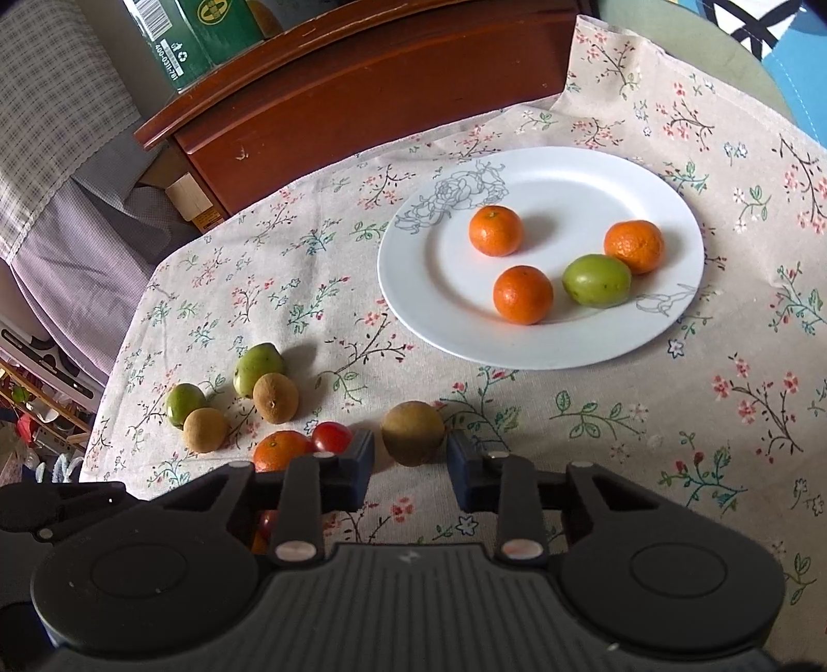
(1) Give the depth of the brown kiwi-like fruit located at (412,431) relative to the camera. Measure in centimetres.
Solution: 14.2 cm
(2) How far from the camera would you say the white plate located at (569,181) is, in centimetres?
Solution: 24.8 cm
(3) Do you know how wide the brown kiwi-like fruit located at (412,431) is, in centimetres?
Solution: 2.5 cm
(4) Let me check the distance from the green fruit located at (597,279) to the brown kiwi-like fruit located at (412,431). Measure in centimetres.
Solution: 11.1 cm
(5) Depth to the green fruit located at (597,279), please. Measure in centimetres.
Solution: 16.6 cm
